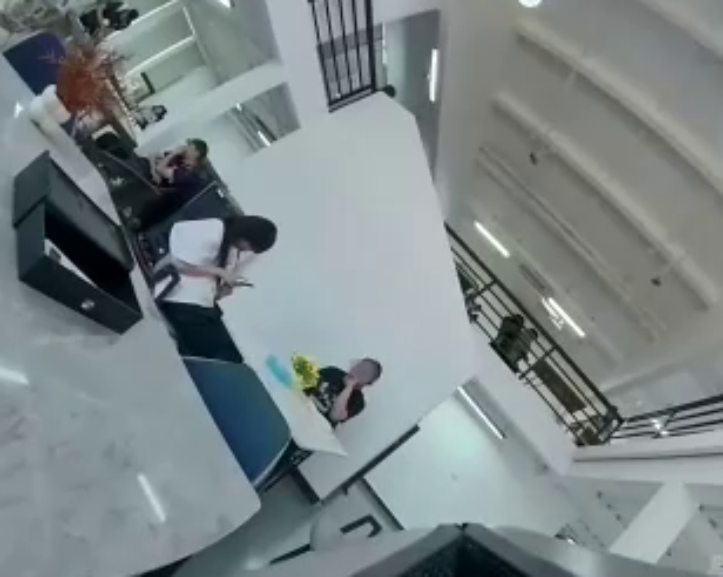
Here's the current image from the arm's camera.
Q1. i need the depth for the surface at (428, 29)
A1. About 463.5cm from the camera.

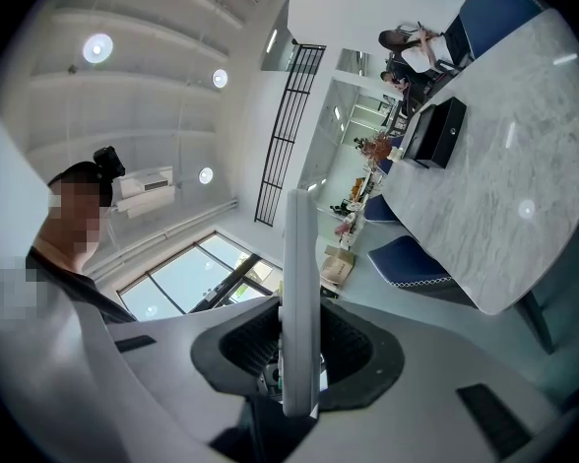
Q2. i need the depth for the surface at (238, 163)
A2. About 463.6cm from the camera.

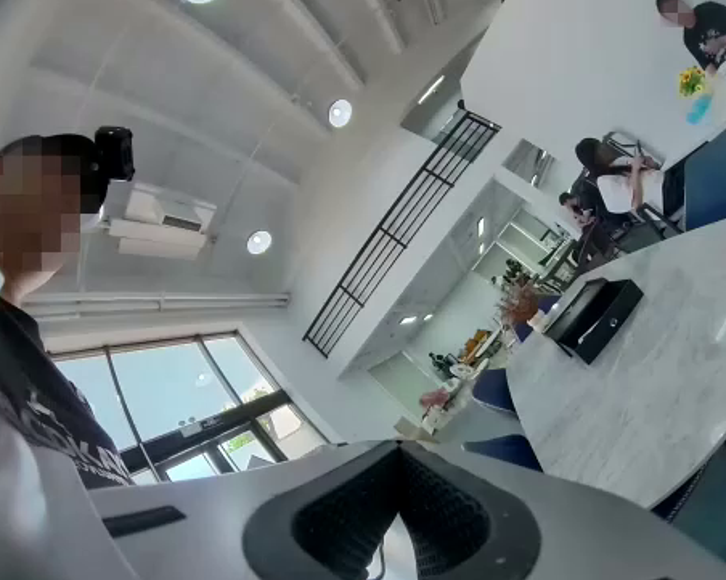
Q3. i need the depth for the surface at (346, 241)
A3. About 498.6cm from the camera.

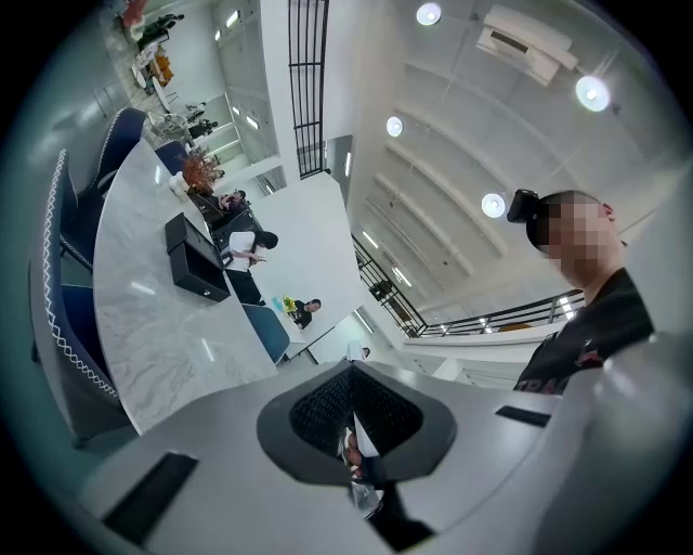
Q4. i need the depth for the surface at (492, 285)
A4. About 342.1cm from the camera.

